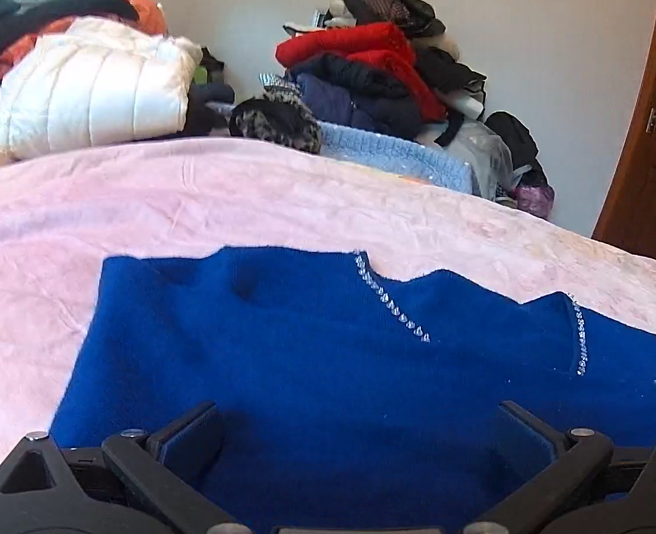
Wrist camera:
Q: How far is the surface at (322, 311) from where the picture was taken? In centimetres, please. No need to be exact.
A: Close to 24 cm.
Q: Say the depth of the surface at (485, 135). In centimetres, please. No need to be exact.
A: Roughly 159 cm.
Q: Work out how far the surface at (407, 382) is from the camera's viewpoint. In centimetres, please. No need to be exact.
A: 19 cm, roughly.
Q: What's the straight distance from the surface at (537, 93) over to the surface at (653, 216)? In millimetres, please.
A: Estimated: 884 mm.
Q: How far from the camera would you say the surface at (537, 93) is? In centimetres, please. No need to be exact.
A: I'd estimate 182 cm.
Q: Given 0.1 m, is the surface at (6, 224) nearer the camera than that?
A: No.
